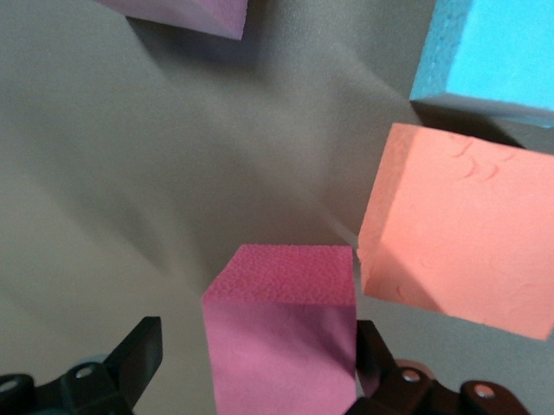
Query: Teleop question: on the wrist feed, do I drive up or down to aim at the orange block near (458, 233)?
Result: Up.
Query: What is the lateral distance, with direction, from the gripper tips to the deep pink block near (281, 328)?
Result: 11mm right.
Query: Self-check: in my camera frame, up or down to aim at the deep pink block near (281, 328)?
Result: Up.
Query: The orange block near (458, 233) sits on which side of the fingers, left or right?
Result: Right.
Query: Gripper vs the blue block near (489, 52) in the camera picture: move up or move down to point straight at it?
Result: Up.
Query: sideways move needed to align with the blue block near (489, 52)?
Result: 68mm right.
